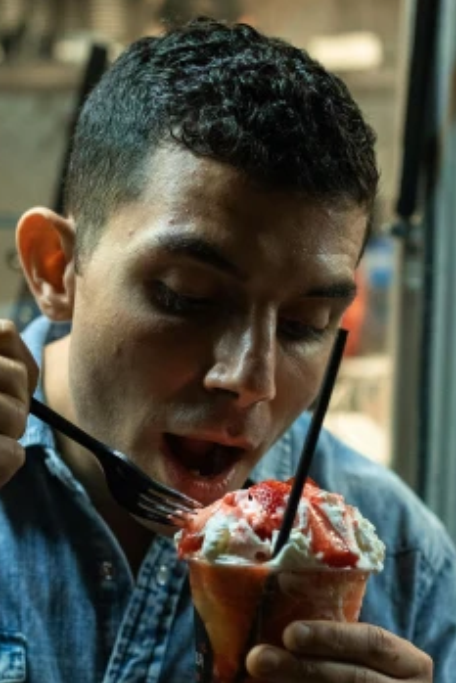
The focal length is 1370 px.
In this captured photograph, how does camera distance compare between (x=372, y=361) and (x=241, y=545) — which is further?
(x=372, y=361)

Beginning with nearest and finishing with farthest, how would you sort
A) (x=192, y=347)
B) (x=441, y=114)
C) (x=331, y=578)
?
1. (x=331, y=578)
2. (x=192, y=347)
3. (x=441, y=114)

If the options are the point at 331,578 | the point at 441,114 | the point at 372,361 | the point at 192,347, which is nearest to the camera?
the point at 331,578

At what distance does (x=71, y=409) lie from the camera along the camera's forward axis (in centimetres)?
140

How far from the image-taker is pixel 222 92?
125 cm

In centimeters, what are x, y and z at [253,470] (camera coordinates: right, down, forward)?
(3, 13, 140)

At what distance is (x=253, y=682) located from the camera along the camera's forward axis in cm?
105

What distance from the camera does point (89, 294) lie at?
4.27 feet

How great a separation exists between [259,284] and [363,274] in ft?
7.61

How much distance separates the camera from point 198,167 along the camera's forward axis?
123 cm

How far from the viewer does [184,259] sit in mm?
1216

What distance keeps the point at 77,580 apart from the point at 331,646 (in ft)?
1.55

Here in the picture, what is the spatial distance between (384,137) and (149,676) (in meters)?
3.30

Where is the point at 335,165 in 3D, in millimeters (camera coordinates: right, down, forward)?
(95, -155, 1249)

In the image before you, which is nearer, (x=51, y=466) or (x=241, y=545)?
(x=241, y=545)

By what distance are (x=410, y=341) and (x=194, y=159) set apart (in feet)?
4.82

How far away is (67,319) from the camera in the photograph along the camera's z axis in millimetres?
1434

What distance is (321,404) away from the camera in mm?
1014

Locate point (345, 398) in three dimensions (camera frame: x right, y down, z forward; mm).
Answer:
(300, 146, 3516)

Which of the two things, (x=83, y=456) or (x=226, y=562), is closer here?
(x=226, y=562)

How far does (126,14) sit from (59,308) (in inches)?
139

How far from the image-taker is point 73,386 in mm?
1327

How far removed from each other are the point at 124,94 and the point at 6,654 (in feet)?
1.84
